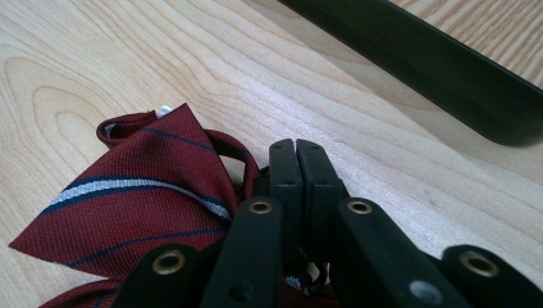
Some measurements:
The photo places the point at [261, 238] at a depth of 61 millimeters.
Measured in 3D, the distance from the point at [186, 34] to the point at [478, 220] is 158 millimeters.
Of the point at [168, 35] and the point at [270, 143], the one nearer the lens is the point at [270, 143].
